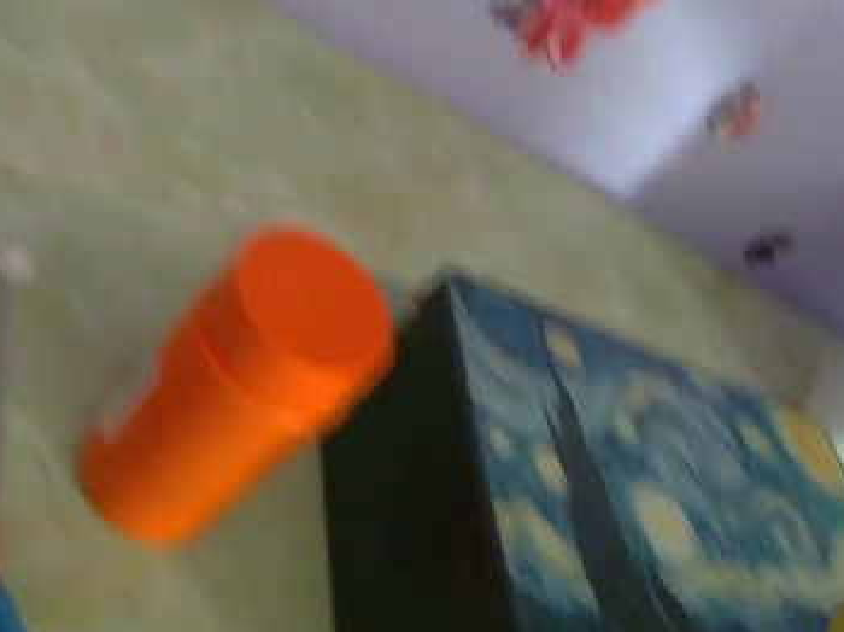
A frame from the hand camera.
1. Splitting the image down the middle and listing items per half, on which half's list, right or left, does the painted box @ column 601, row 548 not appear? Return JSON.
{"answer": "left"}
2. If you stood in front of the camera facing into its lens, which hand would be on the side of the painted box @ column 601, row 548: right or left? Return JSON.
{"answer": "left"}
